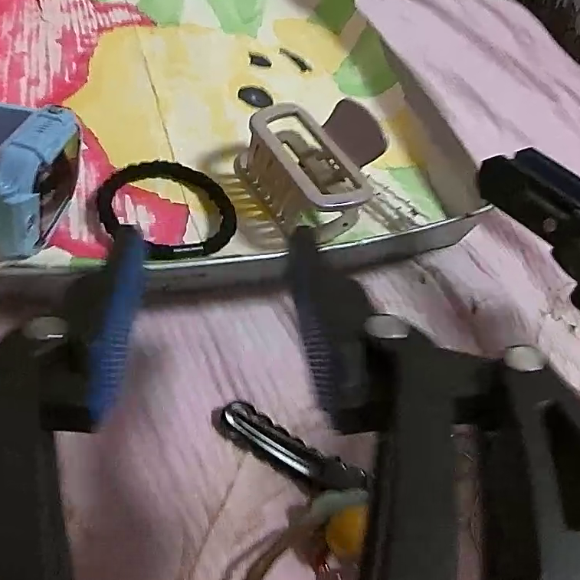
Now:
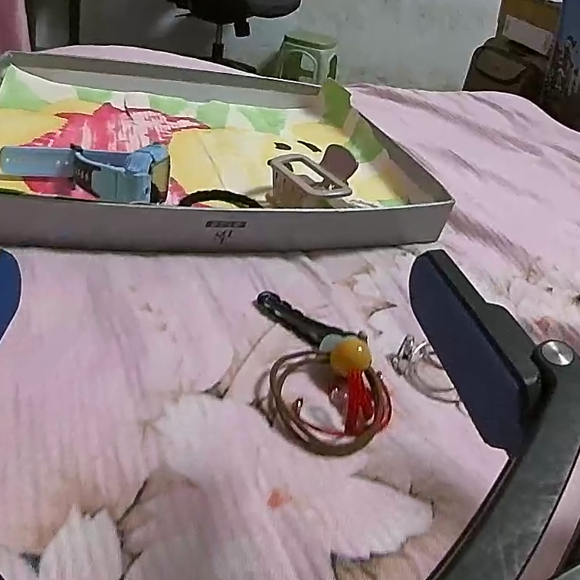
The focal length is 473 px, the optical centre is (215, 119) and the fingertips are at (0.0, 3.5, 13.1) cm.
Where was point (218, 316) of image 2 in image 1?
[159, 463]
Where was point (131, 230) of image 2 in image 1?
[10, 290]
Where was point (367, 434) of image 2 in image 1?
out of view
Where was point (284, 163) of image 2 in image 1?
[271, 130]
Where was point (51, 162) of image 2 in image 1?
out of view
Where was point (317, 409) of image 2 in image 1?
out of view
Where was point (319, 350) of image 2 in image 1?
[310, 513]
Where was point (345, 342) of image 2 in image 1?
[346, 508]
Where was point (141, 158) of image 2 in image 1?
[20, 161]
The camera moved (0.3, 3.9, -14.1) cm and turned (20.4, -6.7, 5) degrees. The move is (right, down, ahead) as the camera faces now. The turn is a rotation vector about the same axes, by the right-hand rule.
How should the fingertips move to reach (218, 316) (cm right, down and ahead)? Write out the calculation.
Same point in image 1: (159, 463)
Lens distortion: too large to triangulate
Depth by eye ~ 21.0 cm
Right of the camera ~ 0.1 cm
Down from the camera ~ 9.3 cm
From the fingertips = (right, down, depth) - fingertips = (0.1, 9.3, 21.0) - (0.0, 3.5, 13.1) = (0.1, 5.8, 7.9) cm
Would closing now pinch that exact spot? no
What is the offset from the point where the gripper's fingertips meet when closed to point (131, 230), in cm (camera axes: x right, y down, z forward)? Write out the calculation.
Same point in image 1: (10, 290)
Lens distortion: large, but it mostly cancels out here
Without the rotation = (10, 290) rotated by (-20.4, 6.7, -5) degrees = (61, 525)
Parallax in y = 525 - 230 = 295 px
Pixels from centre = 525 - 119 = 406 px
Depth = (focal length * move down - pixels from centre * move ahead) / parallax = (473 * 3.9 - 406 * (-14.1)) / 295 = (1844.7 - (-5724.6)) / 295 = 7569.3 / 295 = 25.7 cm
Right of the camera ~ -4.7 cm
Down from the camera ~ 6.2 cm
From the fingertips = (right, down, depth) - fingertips = (-4.7, 6.2, 25.7) - (0.0, 3.5, 13.1) = (-4.7, 2.7, 12.6) cm
Would closing now pinch that exact spot? no
